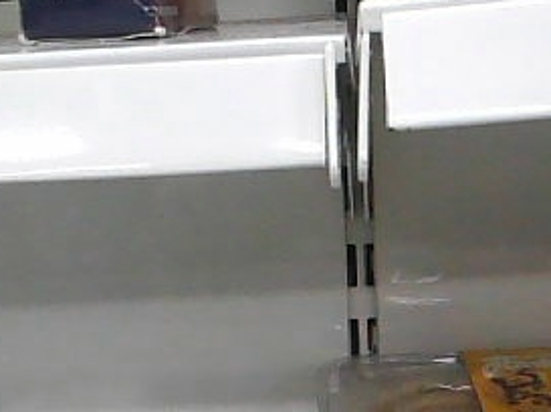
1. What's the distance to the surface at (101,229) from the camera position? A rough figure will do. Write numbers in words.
twenty-four inches
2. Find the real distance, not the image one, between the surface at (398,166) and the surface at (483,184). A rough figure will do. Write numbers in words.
two inches
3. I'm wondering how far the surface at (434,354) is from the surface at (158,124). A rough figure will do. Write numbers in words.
sixteen inches
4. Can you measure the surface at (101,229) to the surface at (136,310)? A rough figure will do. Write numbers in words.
two inches
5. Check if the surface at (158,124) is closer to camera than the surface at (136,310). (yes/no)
yes
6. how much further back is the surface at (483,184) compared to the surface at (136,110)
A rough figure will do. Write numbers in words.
thirteen inches
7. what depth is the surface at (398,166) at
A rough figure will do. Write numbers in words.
twenty-three inches
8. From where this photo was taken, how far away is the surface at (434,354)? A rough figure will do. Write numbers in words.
twenty-four inches
